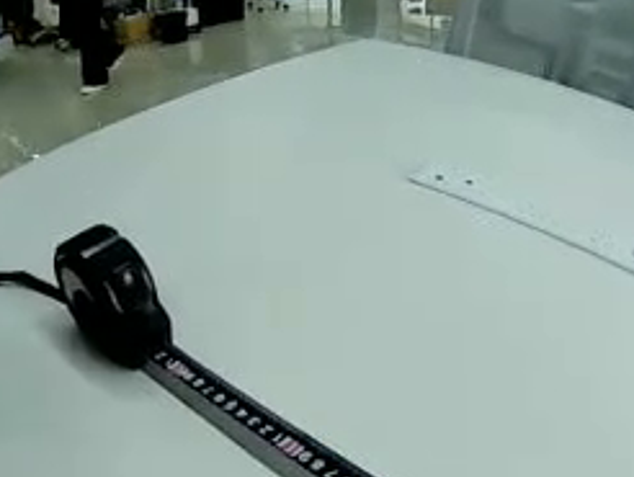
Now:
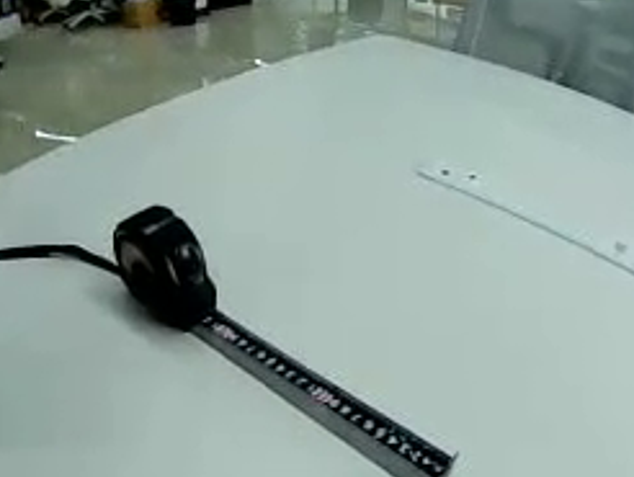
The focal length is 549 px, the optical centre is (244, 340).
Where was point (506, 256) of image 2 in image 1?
[509, 269]
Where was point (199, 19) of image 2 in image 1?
[192, 36]
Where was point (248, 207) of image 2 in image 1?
[217, 223]
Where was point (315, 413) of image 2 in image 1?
[282, 468]
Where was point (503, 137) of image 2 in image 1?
[502, 140]
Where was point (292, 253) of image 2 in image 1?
[263, 274]
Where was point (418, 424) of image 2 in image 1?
[408, 476]
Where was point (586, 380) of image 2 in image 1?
[606, 413]
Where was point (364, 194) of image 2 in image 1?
[348, 205]
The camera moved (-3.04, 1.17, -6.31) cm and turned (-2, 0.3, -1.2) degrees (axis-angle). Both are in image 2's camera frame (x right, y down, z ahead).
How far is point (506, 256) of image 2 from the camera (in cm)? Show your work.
Same point in image 1: (509, 269)
Lens distortion: too large to triangulate
Estimated depth: about 49.6 cm
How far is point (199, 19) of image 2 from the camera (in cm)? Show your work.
Same point in image 1: (192, 36)
Lens distortion: too large to triangulate
Estimated depth: about 455.1 cm
